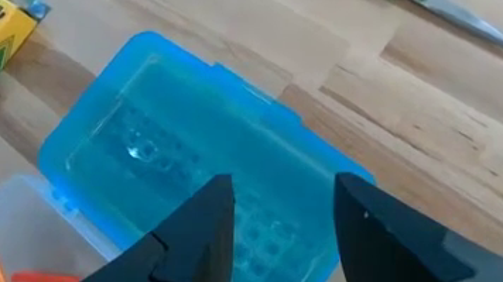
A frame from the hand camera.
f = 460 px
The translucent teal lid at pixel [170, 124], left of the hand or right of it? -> Left
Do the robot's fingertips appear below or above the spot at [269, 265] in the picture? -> Above
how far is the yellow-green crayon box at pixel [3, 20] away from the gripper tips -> 37 cm
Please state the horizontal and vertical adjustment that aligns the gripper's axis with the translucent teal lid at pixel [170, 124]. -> Left: 7 cm; down: 8 cm
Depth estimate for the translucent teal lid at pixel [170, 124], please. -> 36 cm
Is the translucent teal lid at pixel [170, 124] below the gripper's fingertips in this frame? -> No
